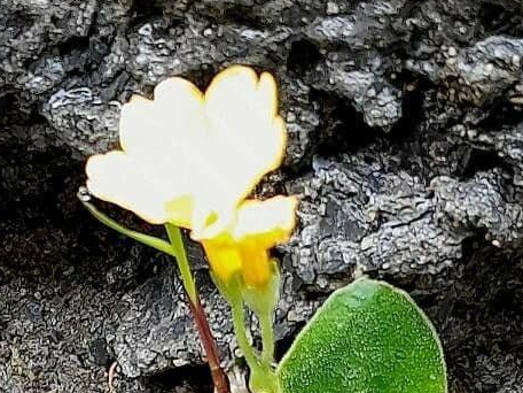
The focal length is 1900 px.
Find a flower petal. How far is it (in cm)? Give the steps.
Position in the image: (243, 129)
Edges: (240, 66), (247, 193)
Apparent size = √((247 - 240)² + (193 - 66)²) = 127 px
Actual size ≈ 1.1 cm
Depth = focal length × actual size / apparent size = 1900 × 1.1 / 127 = 16.5 cm
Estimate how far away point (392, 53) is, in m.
0.188
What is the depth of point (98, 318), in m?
0.210
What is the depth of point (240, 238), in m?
0.169
